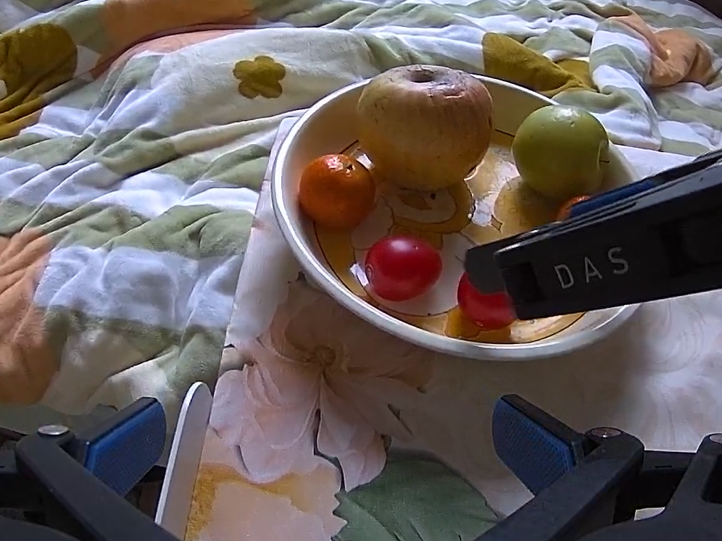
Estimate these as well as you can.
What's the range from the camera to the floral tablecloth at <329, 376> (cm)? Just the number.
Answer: 22.5
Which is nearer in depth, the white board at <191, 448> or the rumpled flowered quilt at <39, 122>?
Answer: white board
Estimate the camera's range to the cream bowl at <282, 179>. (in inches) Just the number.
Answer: 9.8
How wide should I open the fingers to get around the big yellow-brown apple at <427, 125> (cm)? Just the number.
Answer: 6.7
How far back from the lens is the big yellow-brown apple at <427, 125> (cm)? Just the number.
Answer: 24.2
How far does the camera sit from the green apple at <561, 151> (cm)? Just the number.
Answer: 25.1
